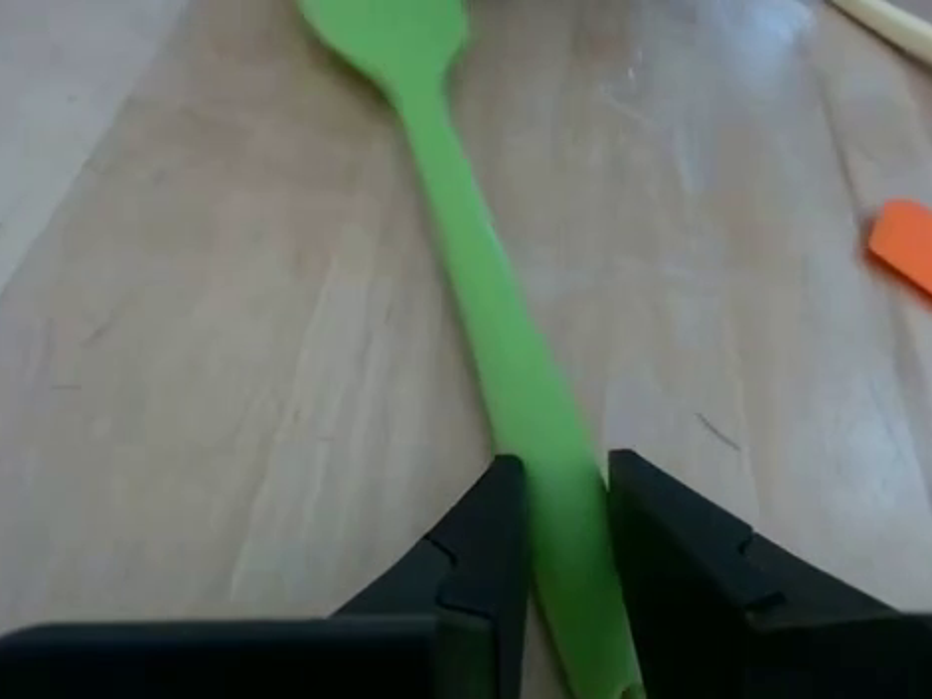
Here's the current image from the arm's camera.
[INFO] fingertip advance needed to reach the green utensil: 6.1 cm.
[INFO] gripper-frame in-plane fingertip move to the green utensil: Left 3.2 cm and up 7.5 cm.
